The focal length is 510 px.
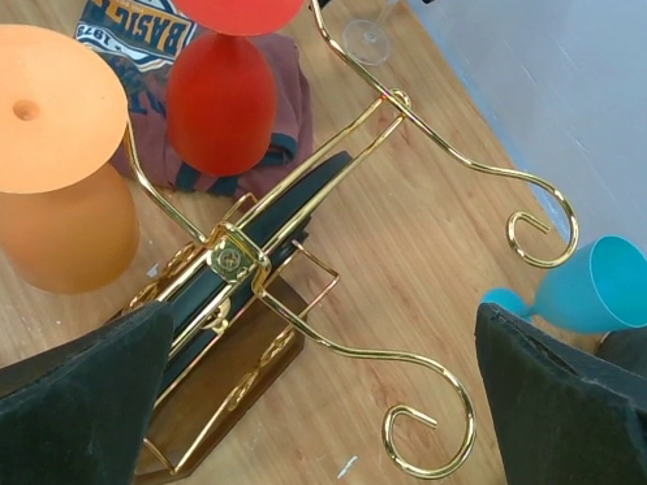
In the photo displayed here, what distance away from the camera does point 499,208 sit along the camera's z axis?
2.099 feet

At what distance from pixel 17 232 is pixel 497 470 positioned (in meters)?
0.485

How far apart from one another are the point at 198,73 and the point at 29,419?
0.915ft

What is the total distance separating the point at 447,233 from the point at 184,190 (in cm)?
30.2

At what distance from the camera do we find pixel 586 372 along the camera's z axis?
3.52 inches

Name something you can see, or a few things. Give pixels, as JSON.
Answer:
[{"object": "blue glass", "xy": [602, 289]}]

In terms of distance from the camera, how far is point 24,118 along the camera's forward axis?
0.682ft

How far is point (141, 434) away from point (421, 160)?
54.3 cm

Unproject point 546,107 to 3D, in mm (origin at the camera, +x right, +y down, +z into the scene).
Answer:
(276, -168, 616)

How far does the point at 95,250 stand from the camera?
0.296m

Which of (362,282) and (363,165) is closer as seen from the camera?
(362,282)

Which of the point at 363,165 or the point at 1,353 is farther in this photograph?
the point at 363,165

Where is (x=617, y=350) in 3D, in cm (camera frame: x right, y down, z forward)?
(31.9, 11.7, 53.1)

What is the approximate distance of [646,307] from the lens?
0.442 m

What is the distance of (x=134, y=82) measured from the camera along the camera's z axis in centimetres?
49.4

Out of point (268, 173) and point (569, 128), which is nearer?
point (268, 173)

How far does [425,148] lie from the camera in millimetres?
633

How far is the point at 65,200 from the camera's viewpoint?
26.0cm
